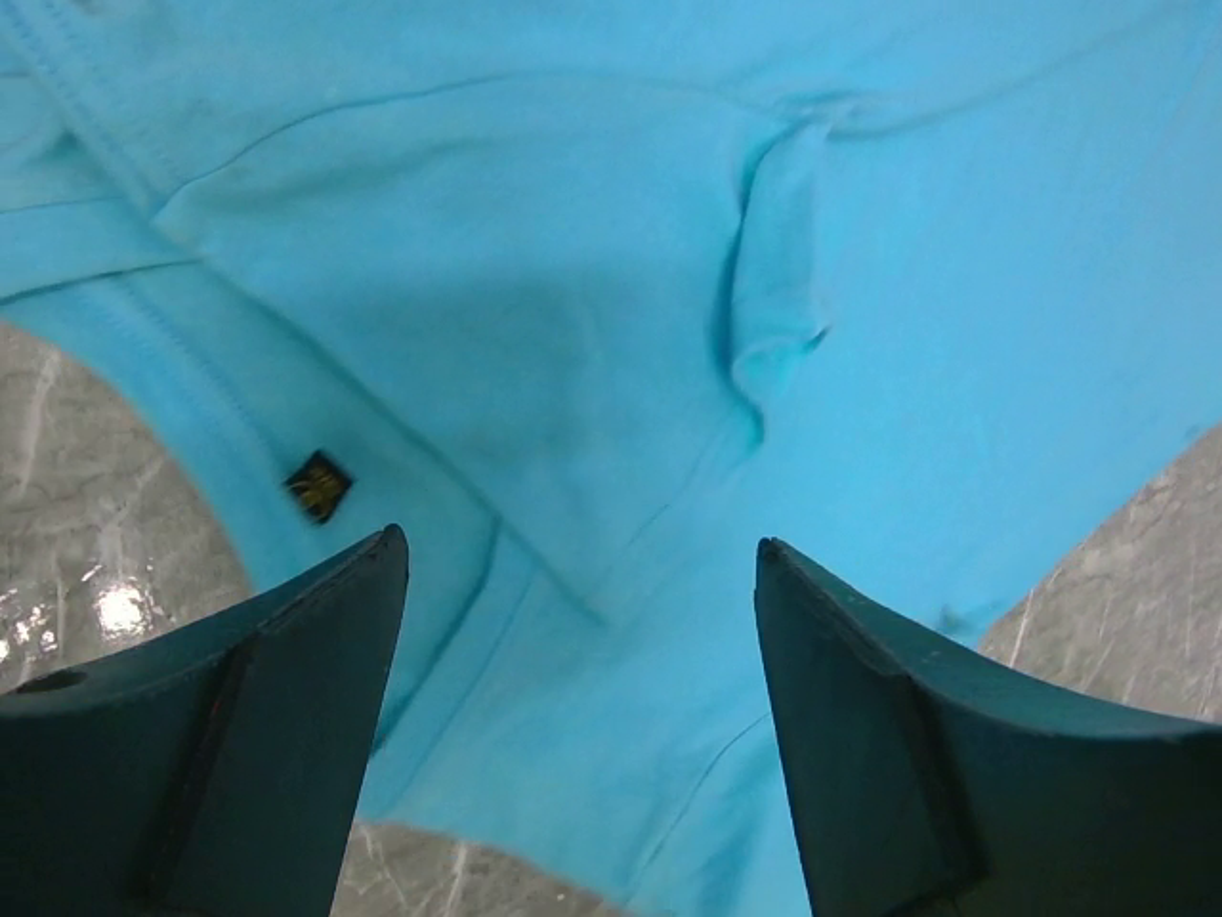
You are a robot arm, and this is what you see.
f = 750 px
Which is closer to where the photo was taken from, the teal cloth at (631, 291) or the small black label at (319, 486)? The small black label is in front.
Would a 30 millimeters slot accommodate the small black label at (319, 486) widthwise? Yes.
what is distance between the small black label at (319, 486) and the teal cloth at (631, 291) Around 115 millimeters.
